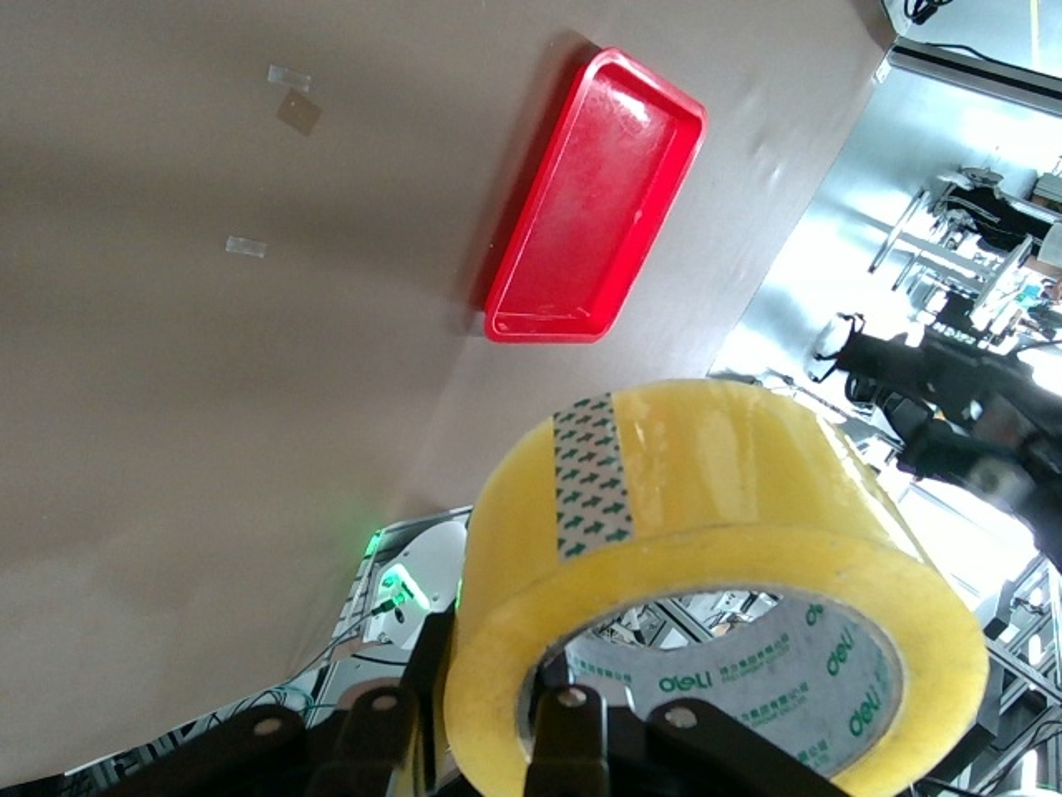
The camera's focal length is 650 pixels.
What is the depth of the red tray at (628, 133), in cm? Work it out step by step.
True size ~ 34.7 cm
Edges: (527, 341), (655, 75)
Size in pixels = sqrt((655 - 527)**2 + (341 - 75)**2) = 295 px
Distance = focal length * true size / size in pixels = 650 * 34.7 / 295 = 76.5 cm
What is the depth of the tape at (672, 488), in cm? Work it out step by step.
True size ~ 9.1 cm
Edges: (462, 589), (949, 589)
Size in pixels = 949 - 462 = 487 px
Distance = focal length * true size / size in pixels = 650 * 9.1 / 487 = 12.1 cm
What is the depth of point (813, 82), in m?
1.056
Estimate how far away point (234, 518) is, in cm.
67.9
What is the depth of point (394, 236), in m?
0.622
